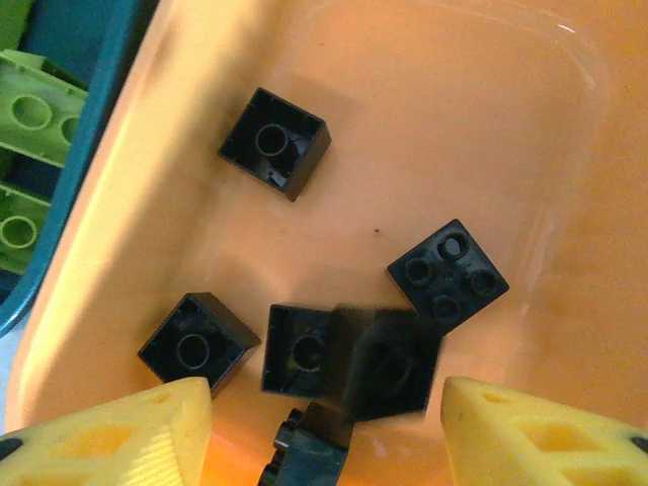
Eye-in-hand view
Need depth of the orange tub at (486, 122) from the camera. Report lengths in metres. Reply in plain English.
Looks like 0.164 metres.
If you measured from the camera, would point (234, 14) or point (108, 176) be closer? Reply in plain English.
That's point (108, 176).
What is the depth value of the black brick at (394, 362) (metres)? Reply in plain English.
About 0.120 metres.
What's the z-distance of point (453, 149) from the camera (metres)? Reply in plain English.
About 0.165 metres.
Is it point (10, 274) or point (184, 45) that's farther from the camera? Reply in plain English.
I'd go with point (10, 274).
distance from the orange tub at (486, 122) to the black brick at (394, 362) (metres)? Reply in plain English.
Roughly 0.108 metres.
